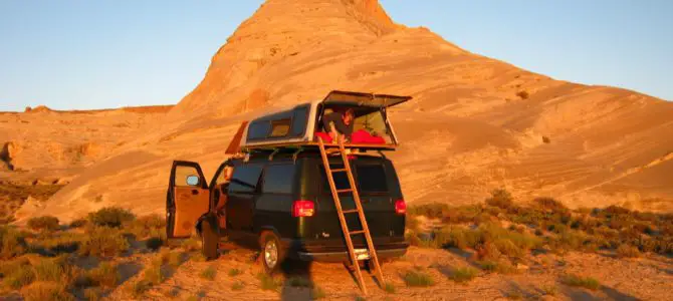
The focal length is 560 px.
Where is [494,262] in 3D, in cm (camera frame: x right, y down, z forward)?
(285, 201, 1012)

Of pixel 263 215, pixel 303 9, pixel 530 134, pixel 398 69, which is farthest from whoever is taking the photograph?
pixel 303 9

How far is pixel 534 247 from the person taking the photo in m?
12.3

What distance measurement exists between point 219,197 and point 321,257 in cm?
336

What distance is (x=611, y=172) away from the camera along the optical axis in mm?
22766

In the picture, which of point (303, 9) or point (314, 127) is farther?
point (303, 9)

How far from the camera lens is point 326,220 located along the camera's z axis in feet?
26.8

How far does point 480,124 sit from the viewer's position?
2714 cm

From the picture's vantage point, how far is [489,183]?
75.7 feet

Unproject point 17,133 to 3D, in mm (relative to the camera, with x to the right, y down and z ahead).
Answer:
(-35774, -1859, 63094)

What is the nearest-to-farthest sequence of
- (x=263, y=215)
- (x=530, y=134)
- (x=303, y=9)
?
1. (x=263, y=215)
2. (x=530, y=134)
3. (x=303, y=9)

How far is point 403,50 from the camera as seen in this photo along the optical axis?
139ft

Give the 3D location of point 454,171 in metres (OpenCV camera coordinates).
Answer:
(4.98, 0.87, 23.75)

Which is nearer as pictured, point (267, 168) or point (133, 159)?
point (267, 168)

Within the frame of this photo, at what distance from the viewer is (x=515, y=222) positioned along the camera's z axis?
56.5ft

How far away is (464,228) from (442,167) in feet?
27.6

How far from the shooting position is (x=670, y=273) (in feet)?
30.9

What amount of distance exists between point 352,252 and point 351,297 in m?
0.67

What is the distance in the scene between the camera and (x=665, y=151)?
76.6ft

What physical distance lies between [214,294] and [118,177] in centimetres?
2052

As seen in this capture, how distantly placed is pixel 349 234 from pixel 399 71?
98.0 feet

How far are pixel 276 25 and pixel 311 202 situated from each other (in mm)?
44256

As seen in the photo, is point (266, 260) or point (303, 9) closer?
point (266, 260)
